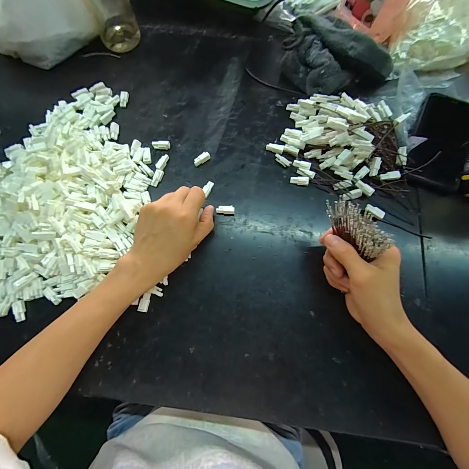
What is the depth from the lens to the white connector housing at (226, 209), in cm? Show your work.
Opposite edges: (215, 210), (234, 210)
Real size parallel to the image plane: about 2.6 cm
Size in the image = 234 - 215 = 19 px
Focal length: about 240 px
Depth = focal length * real size / size in the image = 240 * 2.6 / 19 = 32.8 cm
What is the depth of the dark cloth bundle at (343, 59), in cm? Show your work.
Opposite edges: (280, 62), (392, 62)
Real size parallel to the image plane: about 17.1 cm
Size in the image = 392 - 280 = 112 px
Depth = focal length * real size / size in the image = 240 * 17.1 / 112 = 36.6 cm
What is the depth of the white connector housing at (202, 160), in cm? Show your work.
Opposite edges: (194, 165), (209, 153)
Real size parallel to the image plane: about 2.8 cm
Size in the image = sqrt((209 - 194)^2 + (165 - 153)^2) = 19 px
Depth = focal length * real size / size in the image = 240 * 2.8 / 19 = 35.4 cm
